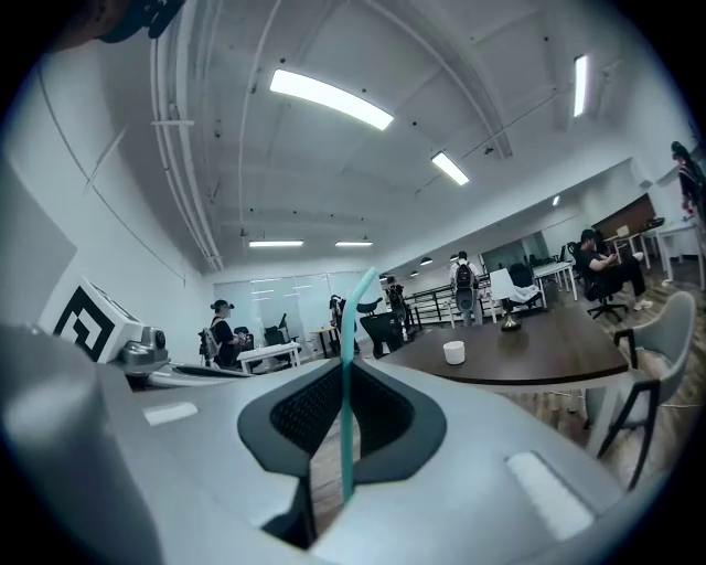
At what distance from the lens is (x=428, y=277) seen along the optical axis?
19.767 ft

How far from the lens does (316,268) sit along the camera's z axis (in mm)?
5115

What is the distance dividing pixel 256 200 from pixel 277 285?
226.1cm

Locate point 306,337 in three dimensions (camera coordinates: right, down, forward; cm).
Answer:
(-123.7, 157.8, 430.3)

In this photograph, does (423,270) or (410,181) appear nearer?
(410,181)

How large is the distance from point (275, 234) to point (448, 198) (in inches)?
187.79

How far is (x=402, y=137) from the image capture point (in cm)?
229.9

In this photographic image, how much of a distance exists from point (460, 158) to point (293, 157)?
10.936 ft

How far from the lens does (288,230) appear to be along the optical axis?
4.374 m

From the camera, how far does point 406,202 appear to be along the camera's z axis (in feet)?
14.156

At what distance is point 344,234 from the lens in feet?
18.199

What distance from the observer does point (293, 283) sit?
4.641 metres

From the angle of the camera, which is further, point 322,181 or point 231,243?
point 231,243

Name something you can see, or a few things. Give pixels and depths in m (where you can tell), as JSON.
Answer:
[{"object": "straw", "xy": [344, 376]}, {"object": "cup", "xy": [452, 352], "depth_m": 0.665}]

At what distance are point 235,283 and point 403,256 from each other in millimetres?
4979

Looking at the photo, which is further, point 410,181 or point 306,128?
point 410,181

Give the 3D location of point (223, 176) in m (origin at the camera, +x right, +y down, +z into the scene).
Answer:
(-2.251, -1.803, 2.227)

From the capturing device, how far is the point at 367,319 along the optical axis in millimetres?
2016
